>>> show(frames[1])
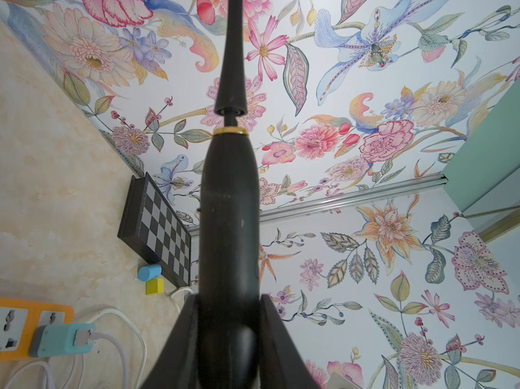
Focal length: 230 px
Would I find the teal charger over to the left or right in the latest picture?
Left

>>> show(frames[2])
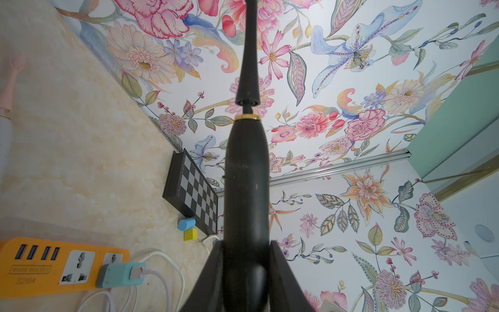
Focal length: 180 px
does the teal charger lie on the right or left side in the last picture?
Left

